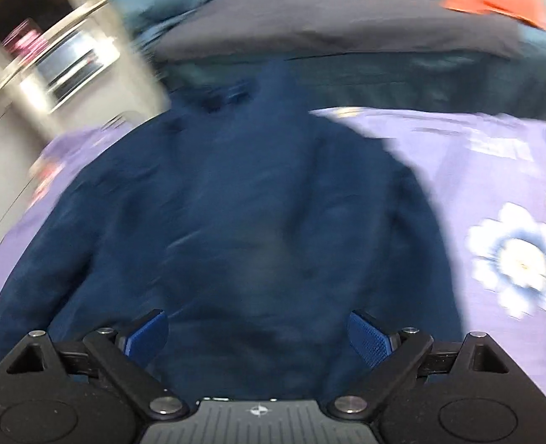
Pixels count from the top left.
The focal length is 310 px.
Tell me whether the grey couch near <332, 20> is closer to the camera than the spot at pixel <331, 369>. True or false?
false
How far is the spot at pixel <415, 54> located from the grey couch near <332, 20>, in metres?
roughly 0.22 m
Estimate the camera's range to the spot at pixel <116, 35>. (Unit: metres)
roughly 0.64 m
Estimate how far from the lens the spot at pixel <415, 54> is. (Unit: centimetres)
roughly 58 cm
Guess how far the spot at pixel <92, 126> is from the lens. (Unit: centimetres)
roughly 71 cm
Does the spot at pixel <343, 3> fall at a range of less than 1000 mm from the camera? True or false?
true
